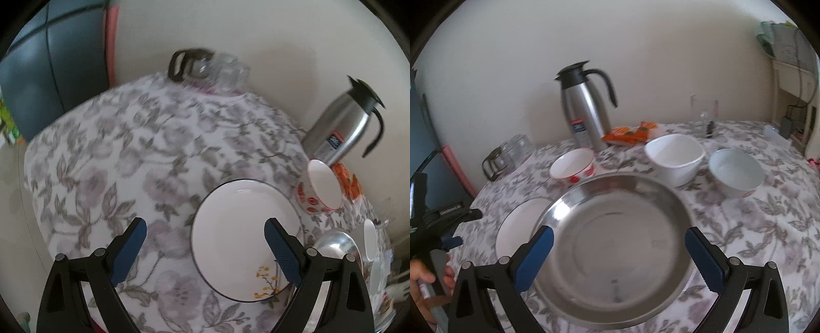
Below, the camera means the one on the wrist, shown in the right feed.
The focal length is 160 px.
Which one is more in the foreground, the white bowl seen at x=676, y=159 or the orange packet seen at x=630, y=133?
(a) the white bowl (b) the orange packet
a
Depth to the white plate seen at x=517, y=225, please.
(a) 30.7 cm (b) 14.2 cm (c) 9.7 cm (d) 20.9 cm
a
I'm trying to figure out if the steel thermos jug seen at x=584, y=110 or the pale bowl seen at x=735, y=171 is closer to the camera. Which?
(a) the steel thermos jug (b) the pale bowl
b
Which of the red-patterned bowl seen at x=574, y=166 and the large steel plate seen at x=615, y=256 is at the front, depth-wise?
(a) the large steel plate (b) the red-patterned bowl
a
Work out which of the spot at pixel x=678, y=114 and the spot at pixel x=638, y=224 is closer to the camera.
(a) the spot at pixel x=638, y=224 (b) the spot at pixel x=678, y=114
a
